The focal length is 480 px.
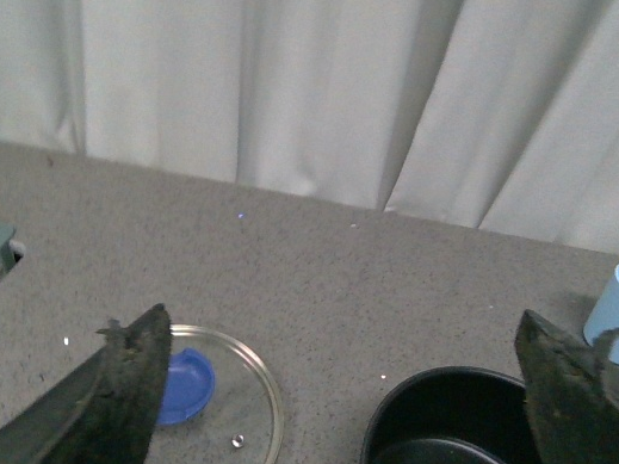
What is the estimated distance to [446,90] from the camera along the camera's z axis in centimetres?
50.1

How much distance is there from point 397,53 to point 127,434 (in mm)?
485

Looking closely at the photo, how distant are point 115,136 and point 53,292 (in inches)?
9.57

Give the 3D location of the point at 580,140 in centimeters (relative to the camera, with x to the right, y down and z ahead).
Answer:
(29.7, -10.1, 52.7)

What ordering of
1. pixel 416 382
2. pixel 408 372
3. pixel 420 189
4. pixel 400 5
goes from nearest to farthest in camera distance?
pixel 416 382, pixel 408 372, pixel 400 5, pixel 420 189

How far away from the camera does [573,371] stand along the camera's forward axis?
0.081 m

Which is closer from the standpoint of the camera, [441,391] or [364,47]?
[441,391]

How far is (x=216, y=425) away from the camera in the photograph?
0.358 m

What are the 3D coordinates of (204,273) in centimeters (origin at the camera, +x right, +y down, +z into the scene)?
(-10.8, 4.3, 48.8)

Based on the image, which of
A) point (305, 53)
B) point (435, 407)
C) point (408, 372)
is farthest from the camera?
point (305, 53)

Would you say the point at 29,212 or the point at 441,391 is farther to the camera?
the point at 29,212

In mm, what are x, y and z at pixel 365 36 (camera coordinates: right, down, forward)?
(57, -199, 488)

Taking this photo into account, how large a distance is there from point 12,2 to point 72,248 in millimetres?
278

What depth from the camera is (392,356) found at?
440 mm

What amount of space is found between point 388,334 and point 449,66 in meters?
0.275

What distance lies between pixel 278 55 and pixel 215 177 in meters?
0.179

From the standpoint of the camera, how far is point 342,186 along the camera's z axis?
61.0cm

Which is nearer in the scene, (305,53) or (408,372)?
(408,372)

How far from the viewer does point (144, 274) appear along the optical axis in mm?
473

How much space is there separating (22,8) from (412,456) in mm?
591

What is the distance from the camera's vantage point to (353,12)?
1.567 ft

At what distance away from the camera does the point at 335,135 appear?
56.6 centimetres

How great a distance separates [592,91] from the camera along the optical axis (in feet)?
1.611
